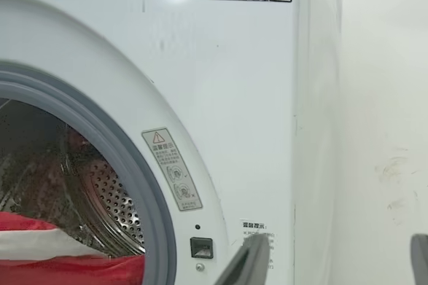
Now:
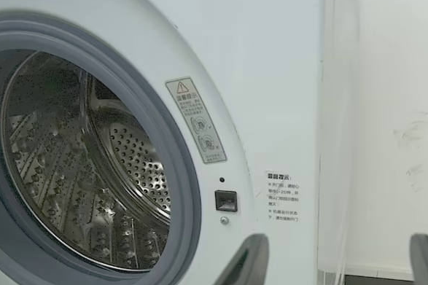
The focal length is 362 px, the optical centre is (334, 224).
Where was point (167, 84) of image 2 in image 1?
[143, 134]
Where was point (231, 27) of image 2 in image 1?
[206, 82]
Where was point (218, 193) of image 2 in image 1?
[193, 240]
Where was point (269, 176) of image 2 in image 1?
[244, 224]
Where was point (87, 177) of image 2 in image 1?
[65, 214]
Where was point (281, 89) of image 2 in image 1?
[256, 141]
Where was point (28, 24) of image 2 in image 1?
[4, 74]
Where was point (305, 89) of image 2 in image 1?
[279, 141]
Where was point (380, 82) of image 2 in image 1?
[360, 120]
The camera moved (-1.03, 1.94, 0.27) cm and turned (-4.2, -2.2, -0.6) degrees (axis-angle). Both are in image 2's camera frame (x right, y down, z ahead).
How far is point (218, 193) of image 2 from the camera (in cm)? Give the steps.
In image 1: (193, 240)
Lens distortion: small
Corrected for the turn = (193, 240) rotated by (4.2, 2.2, 0.6) degrees = (209, 212)
Disparity in y = 212 - 193 = 19 px
Pixels from centre = 212 - 224 = -12 px
Depth = (focal length * move down - pixels from centre * move ahead) / disparity = (362 * 1.94 - (-12) * 0.27) / 19 = (702.28 - (-3.24)) / 19 = 705.52 / 19 = 37.1 cm
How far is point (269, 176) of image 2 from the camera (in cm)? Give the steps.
In image 1: (244, 224)
Lens distortion: small
Corrected for the turn = (244, 224) rotated by (4.2, 2.2, 0.6) degrees = (259, 197)
Disparity in y = 197 - 176 = 21 px
Pixels from centre = 197 - 224 = -27 px
Depth = (focal length * move down - pixels from centre * move ahead) / disparity = (362 * 1.94 - (-27) * 0.27) / 21 = (702.28 - (-7.29)) / 21 = 709.57 / 21 = 33.8 cm
